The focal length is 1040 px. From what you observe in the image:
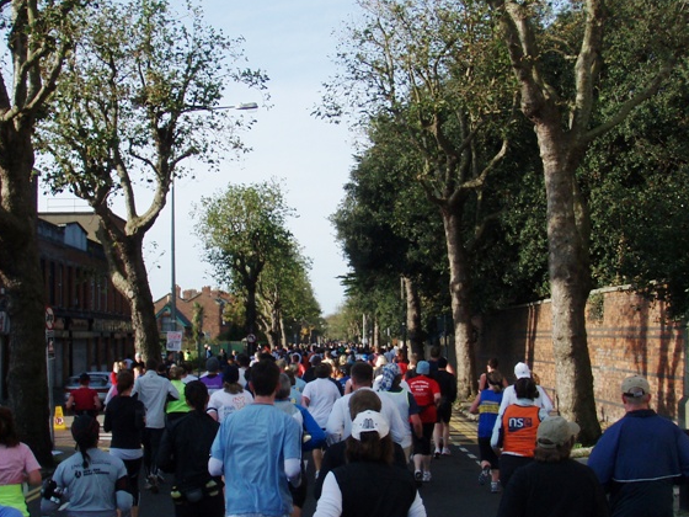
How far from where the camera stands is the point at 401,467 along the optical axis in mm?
5358

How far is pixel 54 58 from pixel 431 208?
730 inches

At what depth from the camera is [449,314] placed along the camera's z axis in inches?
1772

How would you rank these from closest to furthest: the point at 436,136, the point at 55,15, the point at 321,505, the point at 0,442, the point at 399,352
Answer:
the point at 321,505
the point at 0,442
the point at 55,15
the point at 399,352
the point at 436,136

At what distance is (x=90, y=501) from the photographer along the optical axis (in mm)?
6706

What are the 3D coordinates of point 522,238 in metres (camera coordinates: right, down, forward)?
(5.01, -0.57, 29.58)

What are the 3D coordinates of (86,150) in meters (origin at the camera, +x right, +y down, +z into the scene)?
(-6.49, -2.71, 26.14)

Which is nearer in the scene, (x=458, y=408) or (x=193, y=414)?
(x=193, y=414)

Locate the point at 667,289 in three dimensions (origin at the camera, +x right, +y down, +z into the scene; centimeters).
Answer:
(612, 60, 1992)

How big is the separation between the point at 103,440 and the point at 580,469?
62.7 ft

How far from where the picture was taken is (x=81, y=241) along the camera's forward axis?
54.7m

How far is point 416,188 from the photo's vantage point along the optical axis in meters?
35.5

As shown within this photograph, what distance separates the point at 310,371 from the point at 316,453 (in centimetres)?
145

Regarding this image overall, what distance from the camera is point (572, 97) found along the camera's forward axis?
27.2 meters

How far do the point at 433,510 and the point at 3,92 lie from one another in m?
10.5

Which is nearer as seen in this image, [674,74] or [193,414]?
[193,414]

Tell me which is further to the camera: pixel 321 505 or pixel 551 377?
pixel 551 377

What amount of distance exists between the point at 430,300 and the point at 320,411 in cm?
3774

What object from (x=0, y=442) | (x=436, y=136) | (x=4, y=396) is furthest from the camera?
(x=4, y=396)

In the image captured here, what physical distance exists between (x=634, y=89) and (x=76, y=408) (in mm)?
16855

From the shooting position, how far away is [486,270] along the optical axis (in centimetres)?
3716

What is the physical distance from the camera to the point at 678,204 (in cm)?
1984

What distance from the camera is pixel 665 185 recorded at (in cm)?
2262
